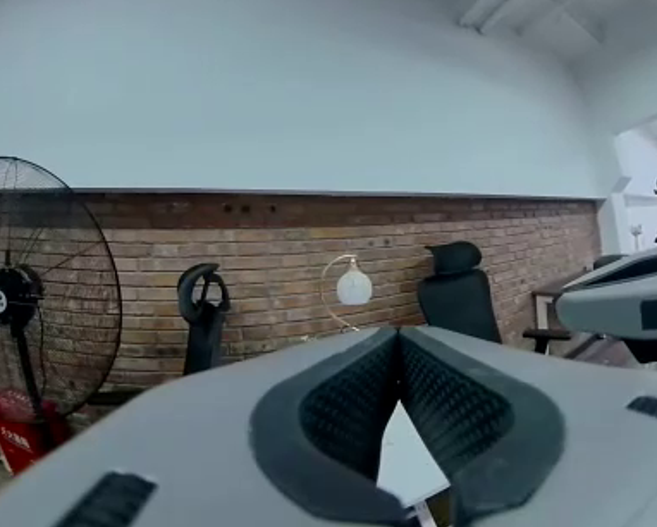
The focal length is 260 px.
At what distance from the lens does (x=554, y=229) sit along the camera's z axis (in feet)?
5.21

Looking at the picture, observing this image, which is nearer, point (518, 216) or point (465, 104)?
point (465, 104)

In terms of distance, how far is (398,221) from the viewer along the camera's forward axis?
1.28m

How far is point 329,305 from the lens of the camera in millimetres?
1216

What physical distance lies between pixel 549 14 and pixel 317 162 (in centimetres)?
253.4

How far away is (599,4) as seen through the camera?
75.7 centimetres

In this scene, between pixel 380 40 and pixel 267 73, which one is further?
pixel 380 40

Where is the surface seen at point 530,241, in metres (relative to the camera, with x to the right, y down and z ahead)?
(1.450, -0.094, 1.515)

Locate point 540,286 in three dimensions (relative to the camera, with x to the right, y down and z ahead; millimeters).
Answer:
(1545, 256, 1543)

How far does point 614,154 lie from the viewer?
1.47 m

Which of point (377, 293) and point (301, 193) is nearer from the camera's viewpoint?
point (301, 193)

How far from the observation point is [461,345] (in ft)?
0.29

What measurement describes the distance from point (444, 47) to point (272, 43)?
1.10 metres

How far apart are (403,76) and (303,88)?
1.883ft

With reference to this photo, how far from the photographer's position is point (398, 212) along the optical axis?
128.0 centimetres

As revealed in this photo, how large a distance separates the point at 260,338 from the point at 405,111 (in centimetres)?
128.1

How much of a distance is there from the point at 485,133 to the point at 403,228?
2.733ft

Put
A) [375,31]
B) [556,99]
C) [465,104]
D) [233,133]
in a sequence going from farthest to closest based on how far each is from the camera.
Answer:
[556,99] > [465,104] > [375,31] > [233,133]

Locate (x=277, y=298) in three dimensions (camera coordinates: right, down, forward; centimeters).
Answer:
(-22.0, 15.4, 117.1)

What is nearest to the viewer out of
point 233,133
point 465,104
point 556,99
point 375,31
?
point 233,133

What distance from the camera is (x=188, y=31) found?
2.895 feet

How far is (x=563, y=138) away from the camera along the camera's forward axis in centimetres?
146.4

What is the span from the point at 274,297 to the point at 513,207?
161.8 centimetres
